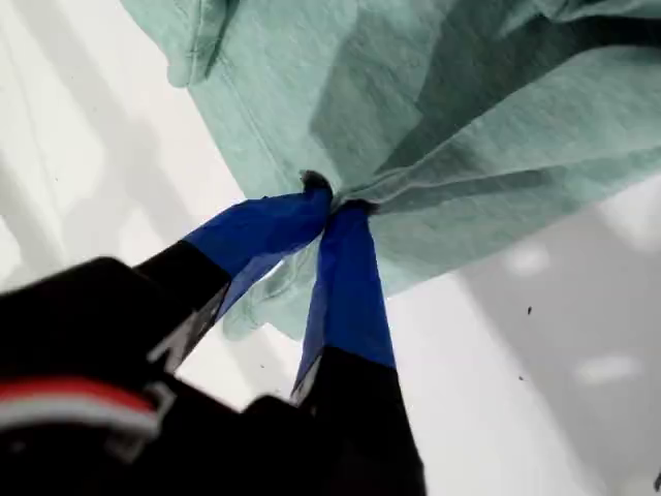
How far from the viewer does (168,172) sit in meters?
0.274

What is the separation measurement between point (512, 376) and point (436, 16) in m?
0.142

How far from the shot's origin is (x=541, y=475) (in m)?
0.223

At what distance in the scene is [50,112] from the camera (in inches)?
12.14

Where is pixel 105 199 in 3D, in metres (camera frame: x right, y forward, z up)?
(-0.137, 0.314, 0.030)

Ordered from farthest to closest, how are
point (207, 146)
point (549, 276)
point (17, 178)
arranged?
1. point (17, 178)
2. point (207, 146)
3. point (549, 276)

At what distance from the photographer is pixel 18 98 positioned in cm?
32.1

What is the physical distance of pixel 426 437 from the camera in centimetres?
24.9

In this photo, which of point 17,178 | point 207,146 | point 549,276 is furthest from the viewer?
point 17,178

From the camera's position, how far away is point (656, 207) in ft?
0.525

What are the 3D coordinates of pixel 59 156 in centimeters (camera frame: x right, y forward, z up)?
(-16.9, 32.2, 5.8)

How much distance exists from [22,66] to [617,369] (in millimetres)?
347

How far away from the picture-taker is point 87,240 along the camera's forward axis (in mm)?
344

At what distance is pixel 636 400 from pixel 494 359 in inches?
2.02

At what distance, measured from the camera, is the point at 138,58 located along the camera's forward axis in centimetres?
25.1

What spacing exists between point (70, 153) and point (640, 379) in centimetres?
31.9

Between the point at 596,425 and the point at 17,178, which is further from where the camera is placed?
the point at 17,178

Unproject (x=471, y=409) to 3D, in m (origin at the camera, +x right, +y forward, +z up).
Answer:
(0.064, 0.228, -0.072)

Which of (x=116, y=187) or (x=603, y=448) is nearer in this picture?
(x=603, y=448)

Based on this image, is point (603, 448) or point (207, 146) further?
point (207, 146)

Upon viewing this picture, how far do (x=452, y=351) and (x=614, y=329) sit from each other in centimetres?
6.3

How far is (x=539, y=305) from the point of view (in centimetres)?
19.3

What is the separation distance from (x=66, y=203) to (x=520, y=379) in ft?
0.969
